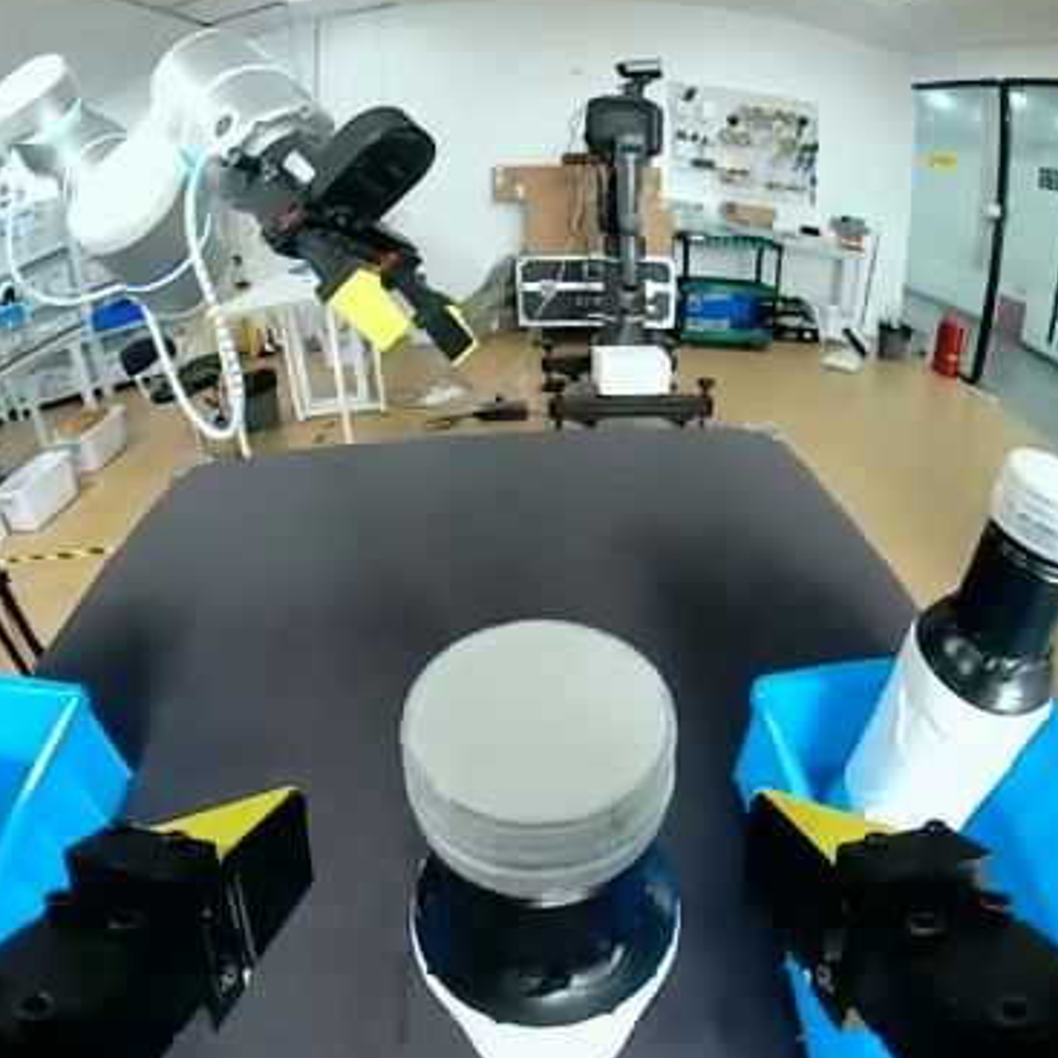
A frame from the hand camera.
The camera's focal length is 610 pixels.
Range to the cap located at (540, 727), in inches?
about 3 in
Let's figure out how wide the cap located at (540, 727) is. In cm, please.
about 4 cm
